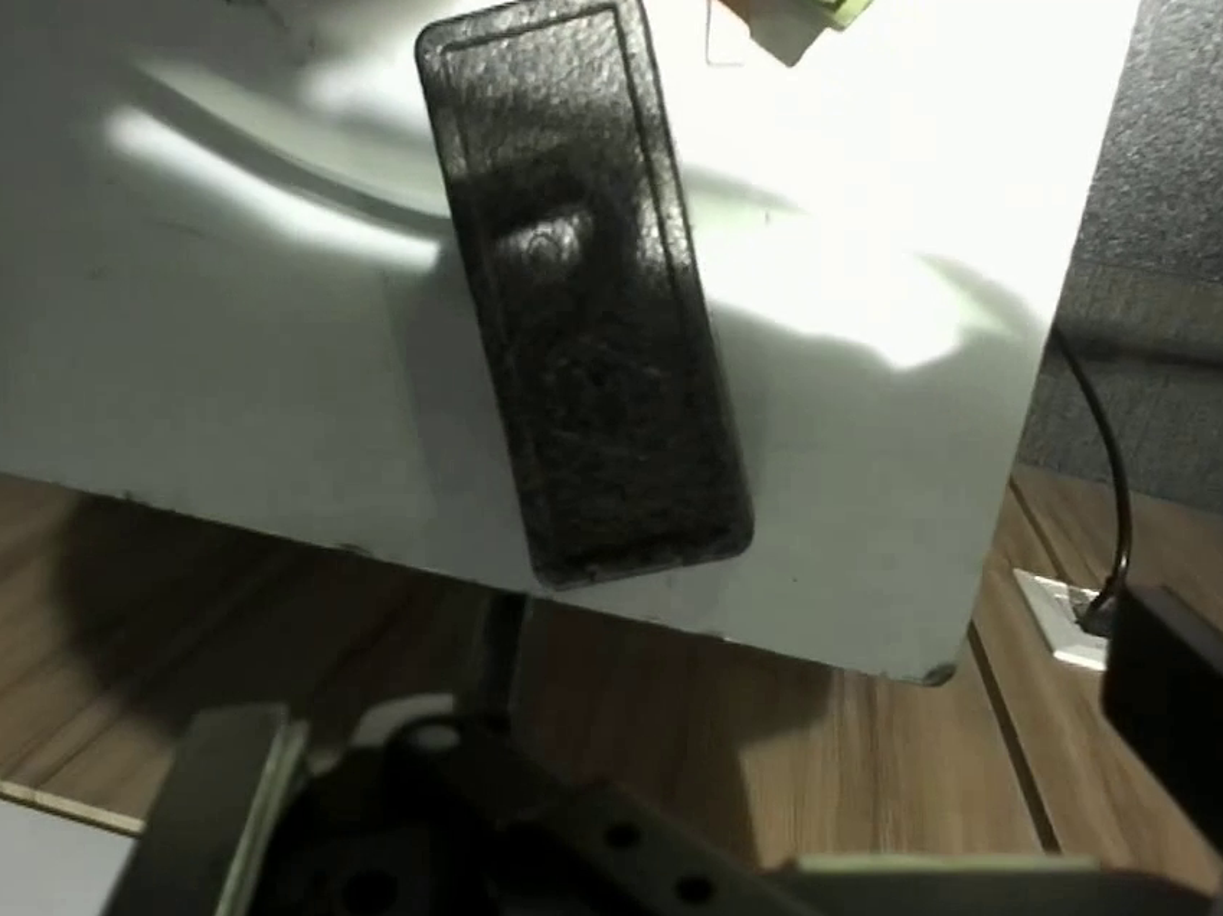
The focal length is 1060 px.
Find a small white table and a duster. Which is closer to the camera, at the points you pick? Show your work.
Small white table: at (149, 346), depth ~ 26.6 cm
Duster: at (594, 317), depth ~ 22.3 cm
Comparison: 22.3 < 26.6
Closer to the camera: duster
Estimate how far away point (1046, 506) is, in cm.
102.9
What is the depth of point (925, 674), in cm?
24.8
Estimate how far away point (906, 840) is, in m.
0.489
